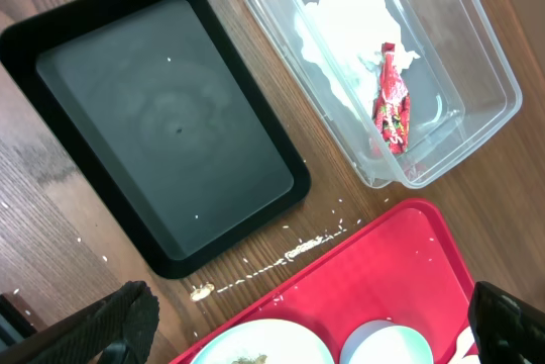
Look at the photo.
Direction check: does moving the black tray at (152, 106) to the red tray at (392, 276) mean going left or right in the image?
right

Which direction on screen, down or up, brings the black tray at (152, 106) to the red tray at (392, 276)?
down

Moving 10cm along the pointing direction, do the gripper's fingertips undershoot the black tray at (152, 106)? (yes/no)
yes

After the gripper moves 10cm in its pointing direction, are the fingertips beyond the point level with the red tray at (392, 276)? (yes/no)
no

